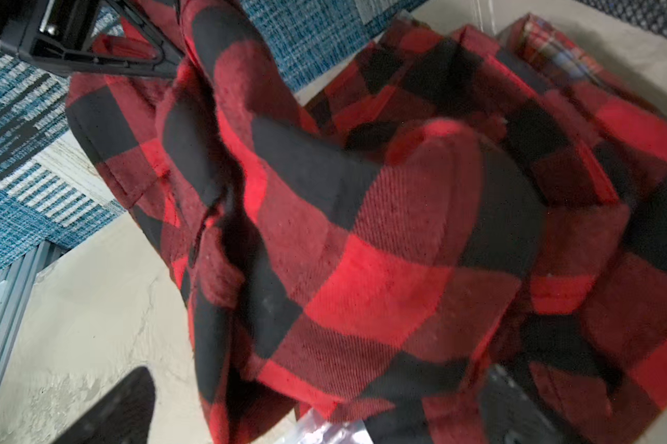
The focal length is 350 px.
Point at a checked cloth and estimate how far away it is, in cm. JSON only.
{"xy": [411, 231], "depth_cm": 10.1}
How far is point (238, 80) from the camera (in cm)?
12.3
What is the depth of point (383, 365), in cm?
13.0
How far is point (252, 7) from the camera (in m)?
0.430
